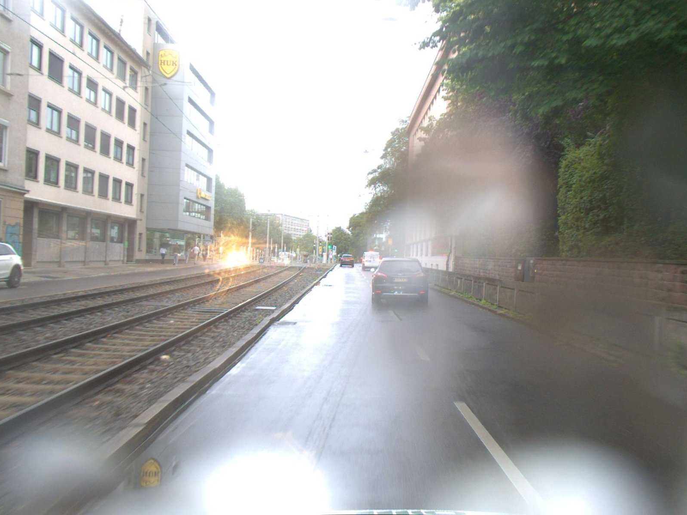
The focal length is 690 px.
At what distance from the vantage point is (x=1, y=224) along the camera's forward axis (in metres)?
33.6

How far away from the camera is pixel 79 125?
156 feet

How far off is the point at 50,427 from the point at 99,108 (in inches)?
1917

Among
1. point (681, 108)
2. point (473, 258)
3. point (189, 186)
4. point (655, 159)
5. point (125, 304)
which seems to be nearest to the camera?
point (681, 108)

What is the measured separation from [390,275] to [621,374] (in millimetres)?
12040

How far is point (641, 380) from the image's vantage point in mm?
8784

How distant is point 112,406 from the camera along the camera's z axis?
677 centimetres

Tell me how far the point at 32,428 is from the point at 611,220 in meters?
17.1

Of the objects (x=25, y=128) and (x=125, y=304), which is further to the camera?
(x=25, y=128)

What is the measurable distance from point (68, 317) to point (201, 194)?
57.9 meters

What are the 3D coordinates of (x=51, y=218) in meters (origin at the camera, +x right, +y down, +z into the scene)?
(-18.69, -2.41, 45.35)

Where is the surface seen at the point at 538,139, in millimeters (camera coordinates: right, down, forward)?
(7642, -4400, 26865)

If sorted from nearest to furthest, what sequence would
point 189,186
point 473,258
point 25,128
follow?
point 473,258 → point 25,128 → point 189,186

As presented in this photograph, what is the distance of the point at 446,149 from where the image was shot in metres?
37.6

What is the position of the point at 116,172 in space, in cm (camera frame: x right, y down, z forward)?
(-1770, -633, 5491)

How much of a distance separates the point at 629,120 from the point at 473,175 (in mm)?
18525

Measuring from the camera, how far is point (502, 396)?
7.66 meters

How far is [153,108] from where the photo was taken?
209 ft

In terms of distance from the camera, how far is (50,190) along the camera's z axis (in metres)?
43.3

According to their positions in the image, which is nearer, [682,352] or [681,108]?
[682,352]

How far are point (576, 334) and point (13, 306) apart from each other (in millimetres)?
11986

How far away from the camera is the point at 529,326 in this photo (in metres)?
15.1

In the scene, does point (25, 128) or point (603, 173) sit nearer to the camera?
point (603, 173)
